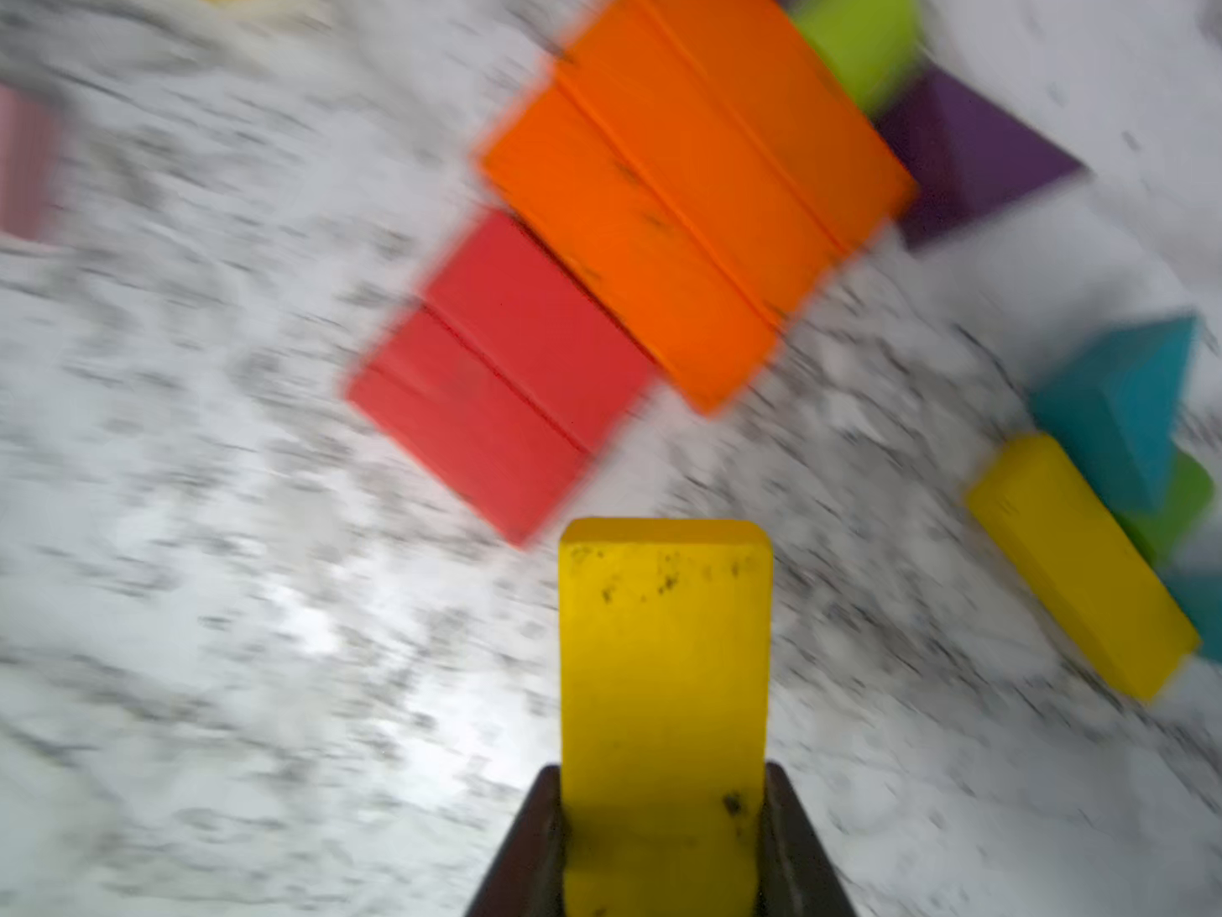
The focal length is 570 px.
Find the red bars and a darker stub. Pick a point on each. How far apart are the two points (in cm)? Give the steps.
Red bars: at (503, 369), depth: about 14.5 cm
Darker stub: at (1175, 510), depth: about 18.5 cm
Gap in the image plane: about 21.3 cm
Depth gap = 18.5 - 14.5 = 4.0 cm
Straight-line distance = sqrt(gap in the image plane^2 + depth gap^2) = sqrt(21.3^2 + 4.0^2) = 21.7 cm
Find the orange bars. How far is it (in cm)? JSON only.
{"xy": [693, 196], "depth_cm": 15.2}
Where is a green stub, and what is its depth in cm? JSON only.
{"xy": [861, 38], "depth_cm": 15.5}
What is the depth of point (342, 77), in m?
0.149
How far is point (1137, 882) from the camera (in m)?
0.212
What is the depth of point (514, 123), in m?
0.143
